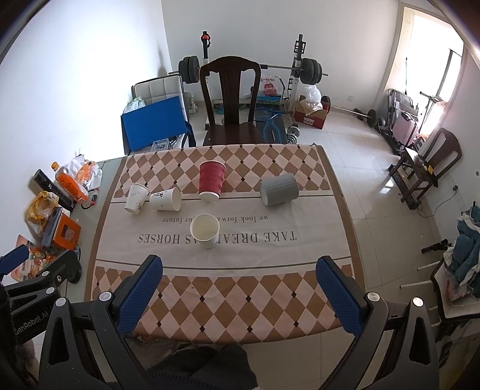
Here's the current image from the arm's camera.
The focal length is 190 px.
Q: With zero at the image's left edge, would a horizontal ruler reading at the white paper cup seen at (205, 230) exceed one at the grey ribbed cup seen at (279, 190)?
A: no
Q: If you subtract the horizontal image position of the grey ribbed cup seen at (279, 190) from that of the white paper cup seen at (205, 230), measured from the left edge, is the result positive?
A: no
